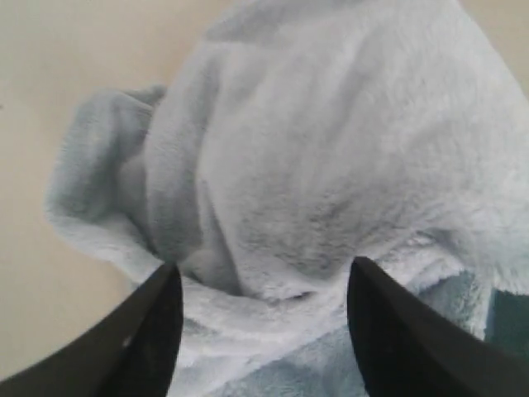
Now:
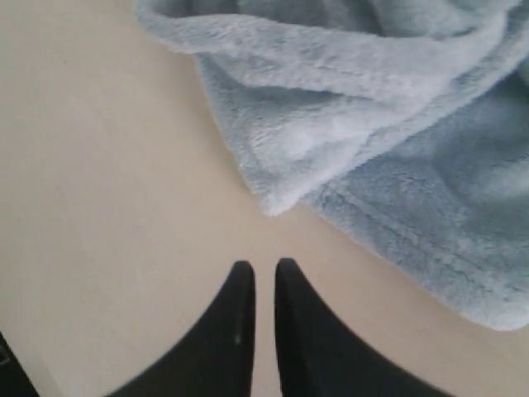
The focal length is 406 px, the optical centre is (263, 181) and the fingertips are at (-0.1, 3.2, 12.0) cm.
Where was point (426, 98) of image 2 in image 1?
[283, 342]
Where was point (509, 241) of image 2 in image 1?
out of view
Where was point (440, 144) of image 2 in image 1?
[333, 355]
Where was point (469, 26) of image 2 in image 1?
[303, 291]
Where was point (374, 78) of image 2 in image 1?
[222, 329]
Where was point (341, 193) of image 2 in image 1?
[239, 395]
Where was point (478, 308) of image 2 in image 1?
out of view
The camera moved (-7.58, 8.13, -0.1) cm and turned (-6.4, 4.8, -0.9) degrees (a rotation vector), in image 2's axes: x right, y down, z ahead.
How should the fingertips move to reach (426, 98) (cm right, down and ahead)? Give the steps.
In image 1: (283, 342)
Lens distortion: small
Corrected for the turn = (283, 342) rotated by (6.4, -4.8, 0.9) degrees = (247, 291)
Disparity in y = 291 - 98 = 193 px
Pixels from centre = 291 - 181 = 110 px
Depth = (focal length * move down - pixels from centre * move ahead) / disparity = (406 * 8.13 - 110 * (-0.1)) / 193 = (3300.78 - (-11)) / 193 = 3311.78 / 193 = 17.2 cm
Right of the camera = (x - centre x) * depth / focal length = (426 - 263) * 17.2 / 406 = 6.9 cm
Down from the camera = (y - centre y) * depth / focal length = (98 - 181) * 17.2 / 406 = -3.5 cm
Offset = (right, down, depth) - fingertips = (6.9, -3.5, 17.2) - (-0.1, 3.2, 12.0) = (7.0, -6.7, 5.2) cm
Is that point where the fingertips would close? no
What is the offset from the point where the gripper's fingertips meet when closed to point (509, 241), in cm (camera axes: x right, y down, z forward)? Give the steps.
In image 1: out of view, so can't triangulate
Estimated depth: about 17.9 cm
Right of the camera: about 10.7 cm
Down from the camera: about 2.6 cm
Offset = (right, down, depth) - fingertips = (10.7, 2.6, 17.9) - (-0.1, 3.2, 12.0) = (10.8, -0.6, 5.9) cm
Is that point where the fingertips would close? no
